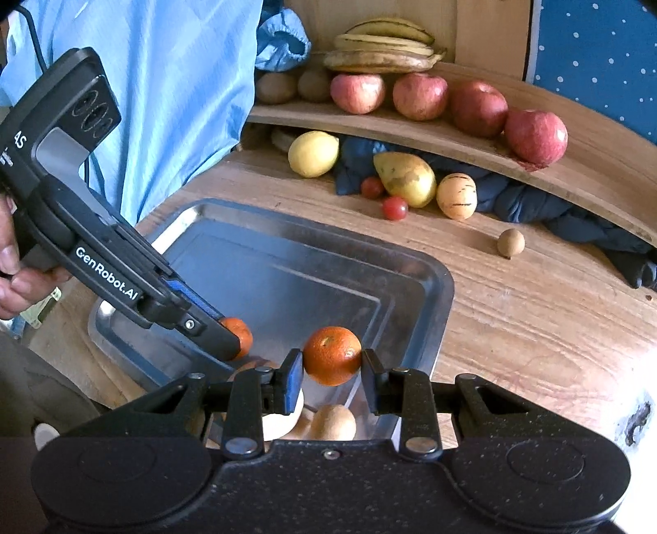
the spot at pixel (519, 406) depth value (centimeters) = 6.5
deeper of the spot at pixel (483, 124) and the spot at pixel (581, 296) = spot at pixel (483, 124)
camera depth of the spot at pixel (205, 354) (centimeters) = 22.3
camera range to the spot at pixel (344, 272) (centimeters) = 26.5
depth to the spot at pixel (283, 134) (centimeters) = 39.6
the spot at pixel (440, 225) depth from viewpoint (centimeters) = 29.9
